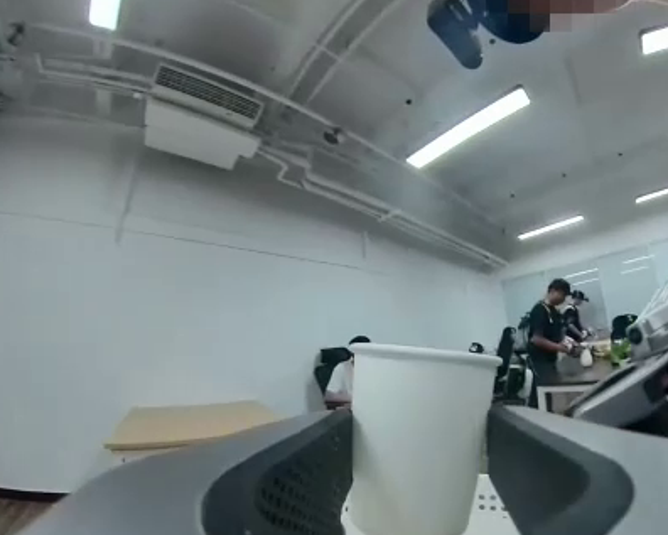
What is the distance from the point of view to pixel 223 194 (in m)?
2.648

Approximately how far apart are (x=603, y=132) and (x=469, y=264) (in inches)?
138.52

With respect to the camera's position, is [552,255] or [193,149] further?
[552,255]

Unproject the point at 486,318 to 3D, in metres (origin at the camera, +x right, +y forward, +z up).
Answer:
(3.232, 4.735, -1.091)

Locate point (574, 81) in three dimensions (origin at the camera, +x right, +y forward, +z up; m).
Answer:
(2.439, 1.672, 2.208)

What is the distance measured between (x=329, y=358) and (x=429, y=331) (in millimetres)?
1850

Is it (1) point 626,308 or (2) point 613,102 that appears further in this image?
(1) point 626,308

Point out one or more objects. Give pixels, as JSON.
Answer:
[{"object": "white cup", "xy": [417, 439]}]

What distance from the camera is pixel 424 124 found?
2744 millimetres

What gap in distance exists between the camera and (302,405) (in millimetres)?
2419

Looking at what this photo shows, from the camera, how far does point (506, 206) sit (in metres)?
4.460

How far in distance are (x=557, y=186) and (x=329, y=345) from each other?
4.851 m

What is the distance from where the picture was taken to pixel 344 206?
3.486 metres

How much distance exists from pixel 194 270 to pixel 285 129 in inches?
62.22

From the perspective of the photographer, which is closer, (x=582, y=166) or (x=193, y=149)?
(x=193, y=149)

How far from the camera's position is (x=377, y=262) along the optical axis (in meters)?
3.505

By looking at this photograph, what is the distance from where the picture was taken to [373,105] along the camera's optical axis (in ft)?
8.425

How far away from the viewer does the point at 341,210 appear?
3.440 metres
